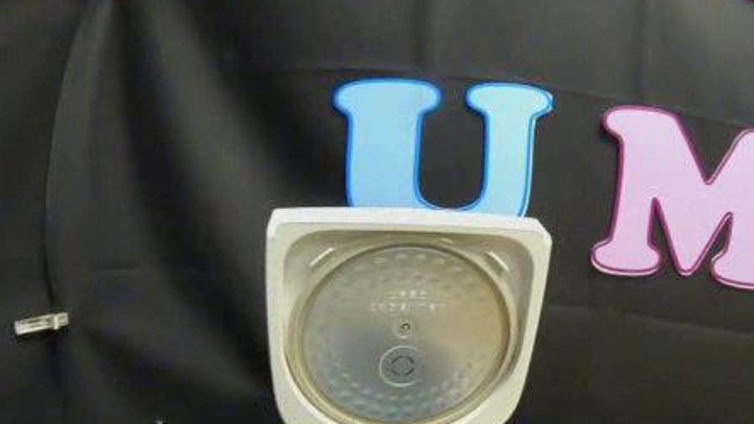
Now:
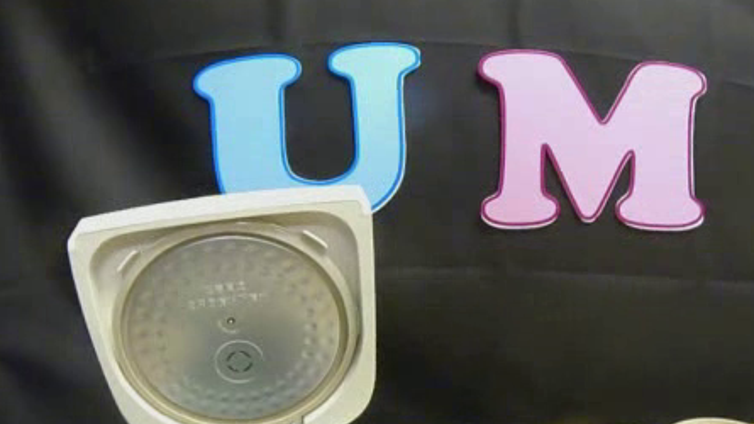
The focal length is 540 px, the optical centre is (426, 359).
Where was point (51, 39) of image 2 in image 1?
[188, 30]
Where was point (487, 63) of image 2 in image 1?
[611, 116]
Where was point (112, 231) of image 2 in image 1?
[314, 226]
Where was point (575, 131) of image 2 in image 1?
[682, 188]
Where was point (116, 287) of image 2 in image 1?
[303, 281]
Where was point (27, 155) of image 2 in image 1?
[153, 141]
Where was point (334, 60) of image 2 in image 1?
[472, 94]
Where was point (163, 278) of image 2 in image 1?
[351, 279]
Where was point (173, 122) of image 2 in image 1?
[308, 132]
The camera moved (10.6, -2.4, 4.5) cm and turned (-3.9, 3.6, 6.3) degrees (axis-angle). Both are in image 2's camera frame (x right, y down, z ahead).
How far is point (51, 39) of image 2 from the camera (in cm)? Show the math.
Same point in image 1: (188, 30)
Lens distortion: too large to triangulate
Estimated depth: about 57.0 cm
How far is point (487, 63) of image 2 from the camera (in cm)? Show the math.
Same point in image 1: (611, 116)
Lens distortion: too large to triangulate
Estimated depth: about 65.7 cm
